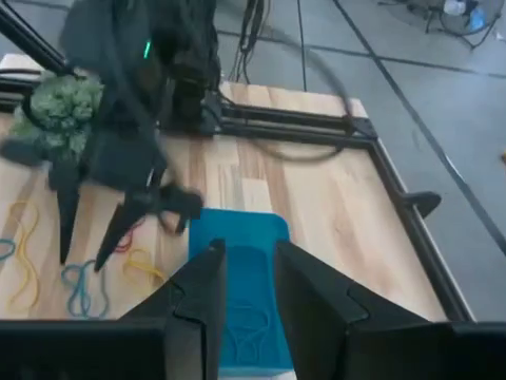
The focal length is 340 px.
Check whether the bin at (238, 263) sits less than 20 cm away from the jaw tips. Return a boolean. False
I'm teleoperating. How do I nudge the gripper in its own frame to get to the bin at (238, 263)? Right 1.5 cm, down 19.5 cm, forward 30.4 cm
